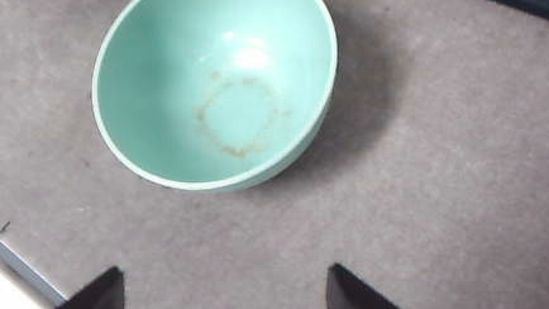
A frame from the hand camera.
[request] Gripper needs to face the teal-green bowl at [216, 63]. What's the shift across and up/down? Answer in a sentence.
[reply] The planar move that aligns the end effector with the teal-green bowl is 4 mm left and 1 mm up.
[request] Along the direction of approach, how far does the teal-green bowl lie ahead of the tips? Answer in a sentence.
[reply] Depth-wise, along the approach, the teal-green bowl lies in front of the fingers by 209 mm.
